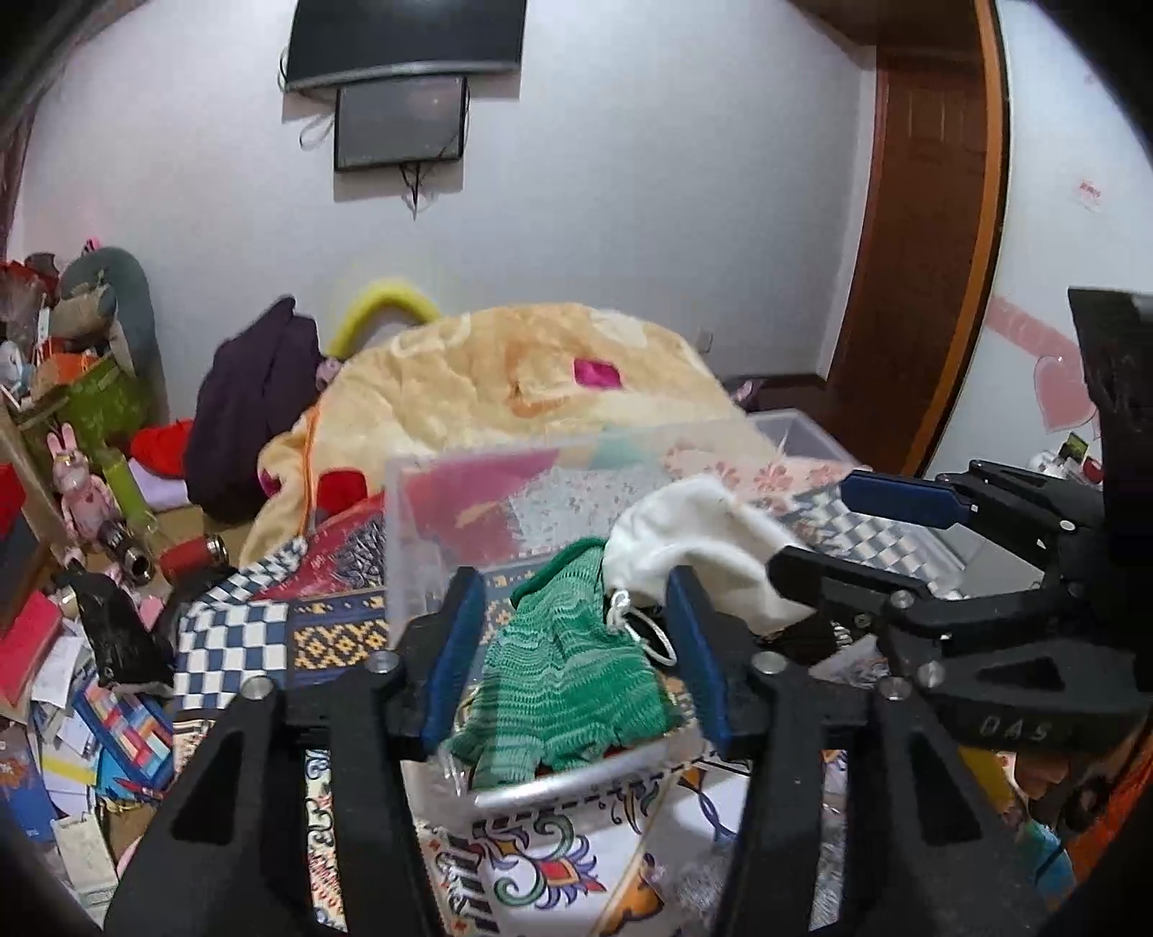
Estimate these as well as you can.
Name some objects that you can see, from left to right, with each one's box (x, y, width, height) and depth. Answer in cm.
1. dark purple jacket: [184, 296, 139, 227], 59.2 cm
2. yellow fleece blanket: [239, 303, 503, 262], 69.3 cm
3. wall-mounted black monitor: [334, 75, 133, 97], 90.2 cm
4. clear plastic bin: [386, 410, 576, 412], 24.9 cm
5. green knitted cloth: [449, 538, 227, 251], 13.3 cm
6. white cloth pouch: [602, 474, 211, 162], 17.5 cm

